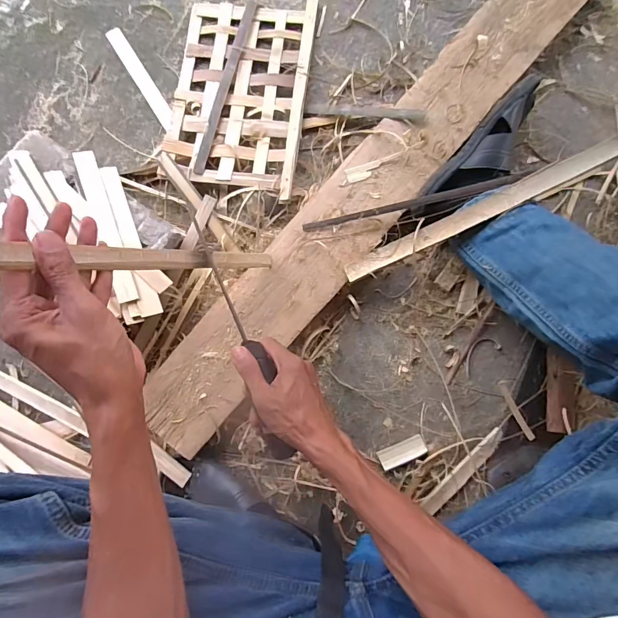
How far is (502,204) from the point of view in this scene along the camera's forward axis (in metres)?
0.56

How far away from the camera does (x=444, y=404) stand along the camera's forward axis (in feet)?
2.04

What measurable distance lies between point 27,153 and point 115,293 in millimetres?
236

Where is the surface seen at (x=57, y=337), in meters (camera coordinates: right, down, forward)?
(-0.171, 0.019, 0.260)

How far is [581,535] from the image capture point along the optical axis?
1.147 feet

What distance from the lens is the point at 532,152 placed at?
68.7cm

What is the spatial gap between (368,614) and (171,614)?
0.622ft

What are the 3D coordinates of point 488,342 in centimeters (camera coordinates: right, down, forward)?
(28.7, 5.5, 64.2)

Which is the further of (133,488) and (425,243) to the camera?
(425,243)

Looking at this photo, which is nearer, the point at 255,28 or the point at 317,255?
the point at 317,255

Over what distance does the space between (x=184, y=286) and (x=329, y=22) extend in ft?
1.77

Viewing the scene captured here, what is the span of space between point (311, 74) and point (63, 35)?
1.507ft

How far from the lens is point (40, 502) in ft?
0.96

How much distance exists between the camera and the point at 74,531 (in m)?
0.30

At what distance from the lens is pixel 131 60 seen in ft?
2.27

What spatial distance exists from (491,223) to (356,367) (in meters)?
0.29

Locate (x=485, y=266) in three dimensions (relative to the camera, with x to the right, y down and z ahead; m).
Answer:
(0.245, -0.060, 0.560)

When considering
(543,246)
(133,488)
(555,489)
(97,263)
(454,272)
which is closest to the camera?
(133,488)

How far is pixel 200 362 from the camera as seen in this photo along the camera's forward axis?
579 mm

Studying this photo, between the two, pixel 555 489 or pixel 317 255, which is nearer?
pixel 555 489

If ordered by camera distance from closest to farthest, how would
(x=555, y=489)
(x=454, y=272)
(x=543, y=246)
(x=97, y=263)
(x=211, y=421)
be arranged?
(x=97, y=263)
(x=555, y=489)
(x=543, y=246)
(x=211, y=421)
(x=454, y=272)

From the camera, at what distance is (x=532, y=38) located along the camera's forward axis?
646 millimetres

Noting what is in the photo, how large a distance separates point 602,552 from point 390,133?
57.6cm
